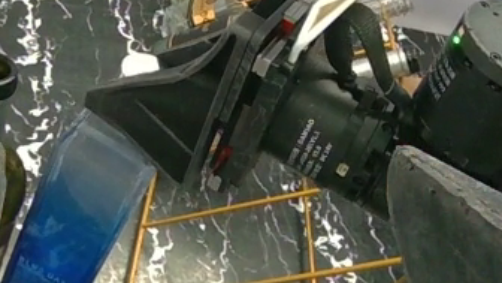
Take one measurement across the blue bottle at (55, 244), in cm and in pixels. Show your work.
Actual span ≈ 5.6 cm
Endpoints: (24, 226), (99, 269)
Apparent span = √((99 - 24)² + (269 - 226)²) = 86 px
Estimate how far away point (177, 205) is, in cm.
69.8
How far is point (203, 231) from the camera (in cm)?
68.9
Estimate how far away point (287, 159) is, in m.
0.321
